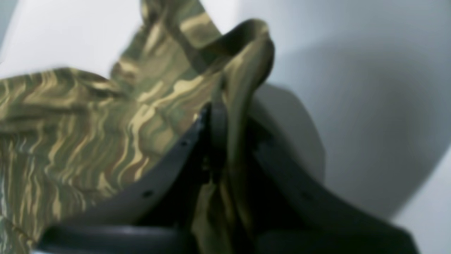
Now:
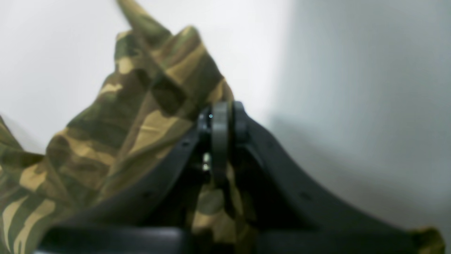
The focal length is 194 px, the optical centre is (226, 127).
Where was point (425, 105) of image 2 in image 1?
[316, 120]
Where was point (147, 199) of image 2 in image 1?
on the gripper
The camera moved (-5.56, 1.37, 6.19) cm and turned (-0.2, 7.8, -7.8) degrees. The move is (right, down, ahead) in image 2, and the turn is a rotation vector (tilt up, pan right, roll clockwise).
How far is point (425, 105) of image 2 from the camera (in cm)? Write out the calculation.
Match in image 1: (316, 120)
Lens distortion: small
With the camera's turn undone = (316, 120) rotated by (0.2, -7.8, 7.8) degrees = (286, 130)
Disparity in x = 286 - 425 = -139 px
Pixels from centre = 286 - 226 = 60 px
Depth = (focal length * move right - pixels from centre * move ahead) / disparity = (194 * (-5.56) - 60 * 6.19) / (-139) = (-1078.64 - 371.4) / (-139) = -1450.04 / (-139) = 10.4 cm
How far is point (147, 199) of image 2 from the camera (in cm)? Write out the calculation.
Match in image 1: it moves with the camera, so can't triangulate
Depth ≈ 5.6 cm
